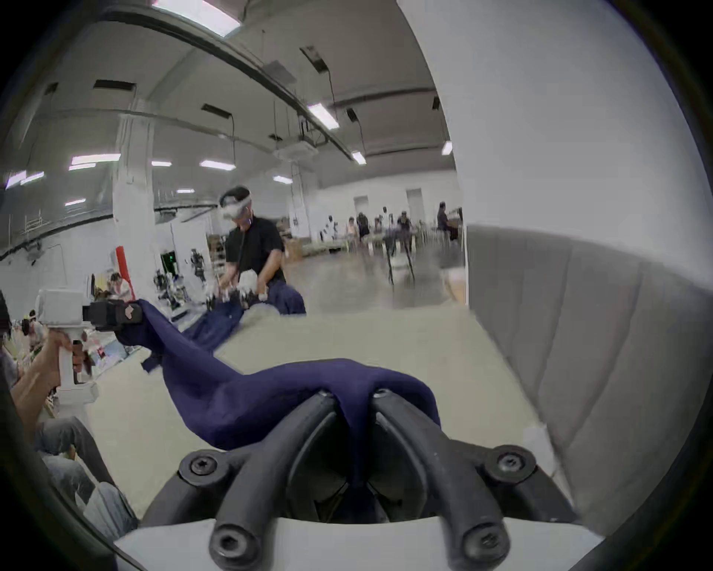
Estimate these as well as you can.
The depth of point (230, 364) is 0.72 metres.
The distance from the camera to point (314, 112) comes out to 3.30 metres.
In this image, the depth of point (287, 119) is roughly 5.75 metres.
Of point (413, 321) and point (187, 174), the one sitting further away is point (187, 174).
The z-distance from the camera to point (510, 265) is 0.48 metres.
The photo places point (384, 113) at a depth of 6.30 metres.
